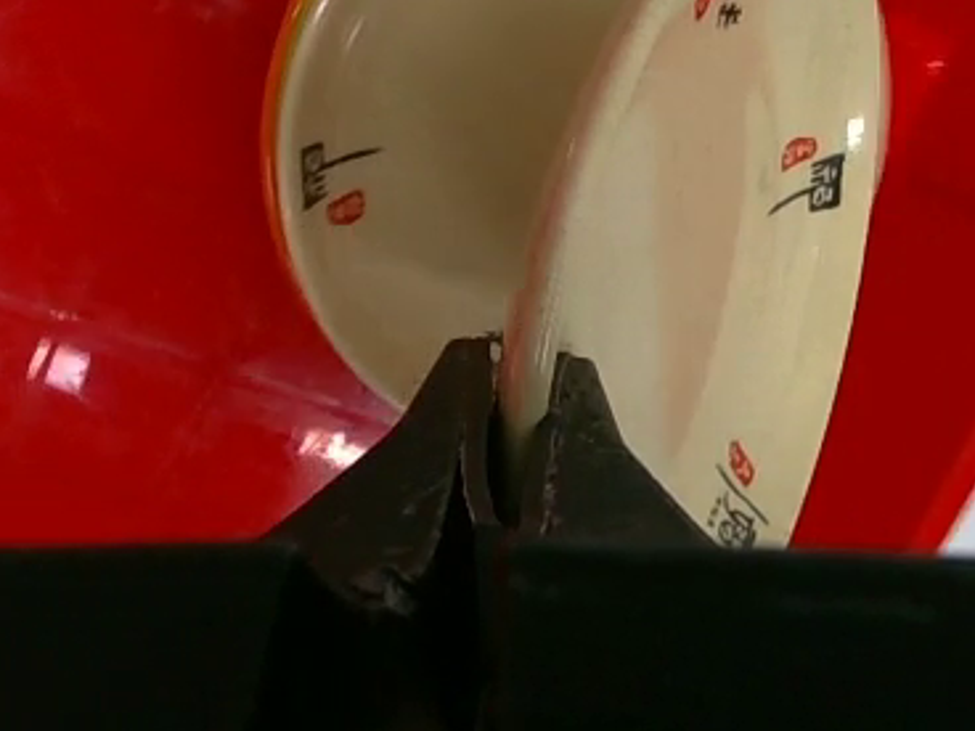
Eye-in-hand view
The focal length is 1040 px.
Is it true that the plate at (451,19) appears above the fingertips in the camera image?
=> Yes.
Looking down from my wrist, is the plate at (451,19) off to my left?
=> Yes.
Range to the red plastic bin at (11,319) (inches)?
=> About 9.2 in.
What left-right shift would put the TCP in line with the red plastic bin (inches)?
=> 4.7 in to the left.
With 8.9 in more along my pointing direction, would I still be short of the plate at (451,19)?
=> No.
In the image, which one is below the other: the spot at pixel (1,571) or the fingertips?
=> The spot at pixel (1,571).
